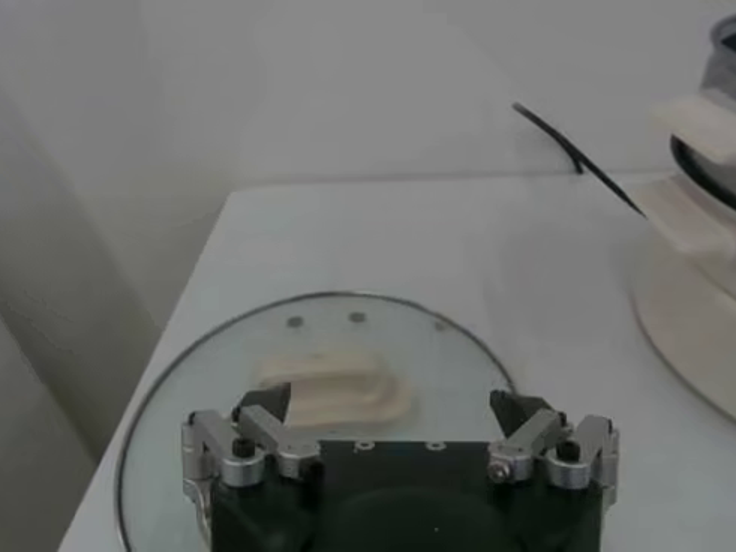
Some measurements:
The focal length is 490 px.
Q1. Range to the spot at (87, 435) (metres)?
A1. 0.966 m

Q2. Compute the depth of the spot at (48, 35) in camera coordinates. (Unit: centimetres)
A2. 53.2 cm

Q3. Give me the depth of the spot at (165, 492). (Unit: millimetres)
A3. 313 mm

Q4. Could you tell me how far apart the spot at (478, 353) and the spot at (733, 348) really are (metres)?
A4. 0.168 m

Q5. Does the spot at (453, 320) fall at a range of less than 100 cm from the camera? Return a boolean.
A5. true

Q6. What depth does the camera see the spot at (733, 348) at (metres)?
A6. 0.323 m

